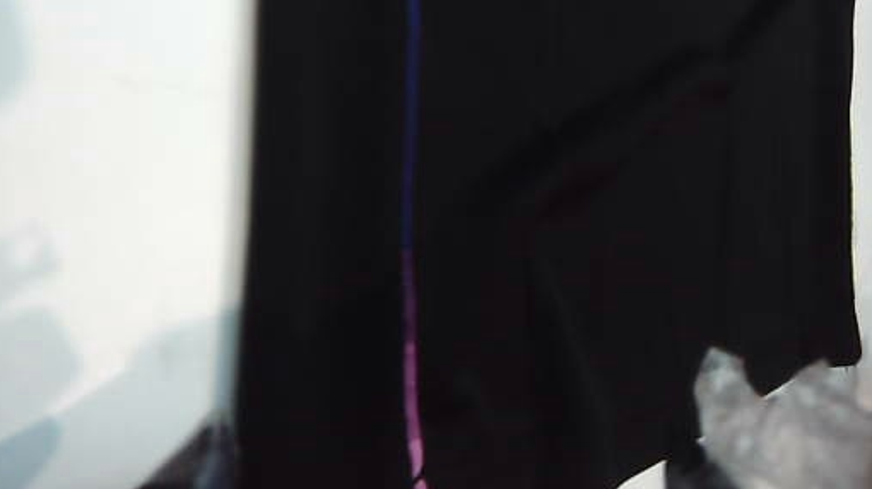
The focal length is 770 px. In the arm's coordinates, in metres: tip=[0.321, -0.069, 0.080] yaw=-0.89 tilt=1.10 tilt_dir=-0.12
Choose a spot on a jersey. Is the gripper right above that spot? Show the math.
Jersey: at (554, 19)
Spot straight below the gripper: (177, 393)
Gap right in the picture ≈ 0.101 m
Gap up in the picture ≈ 0.091 m
Picture right, in the arm's axes = (cos(yaw), sin(yaw)) = (cos(-0.89), sin(-0.89)) = (0.629, -0.777)
Picture up, in the arm's axes = (-sin(yaw), cos(yaw)) = (0.777, 0.629)
Move = gap right · picture right + gap up · picture up = 0.101 · (0.629, -0.777) + 0.091 · (0.777, 0.629) = (0.134, -0.021) m
New position = tip + move = (0.321, -0.069) + (0.134, -0.021) = (0.455, -0.090) m
Length of the move = √(0.134² + (-0.021)²) = 0.136 m
Lined up (within 0.02 m)? 0.136 ≥ 0.02, so no
